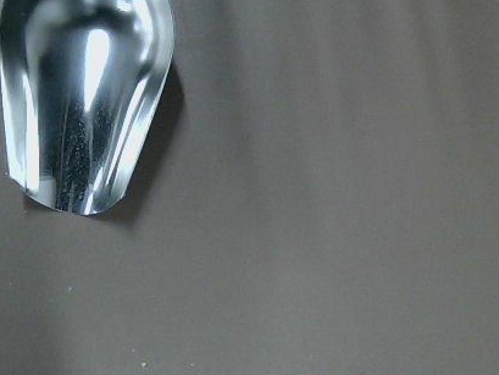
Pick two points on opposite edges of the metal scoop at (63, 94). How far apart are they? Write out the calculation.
Real size ≈ 8.9 cm
Edges: (3, 94), (160, 94)
Size in pixels = 160 - 3 = 157 px
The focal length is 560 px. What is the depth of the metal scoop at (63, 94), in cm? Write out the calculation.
Depth = focal length * real size / size in pixels = 560 * 8.9 / 157 = 31.7 cm
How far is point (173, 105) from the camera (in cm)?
35.2
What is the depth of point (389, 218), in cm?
35.4
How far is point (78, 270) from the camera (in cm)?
34.7
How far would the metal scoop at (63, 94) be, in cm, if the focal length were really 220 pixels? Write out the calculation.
Depth = focal length * real size / size in pixels = 220 * 8.9 / 157 = 12.5 cm
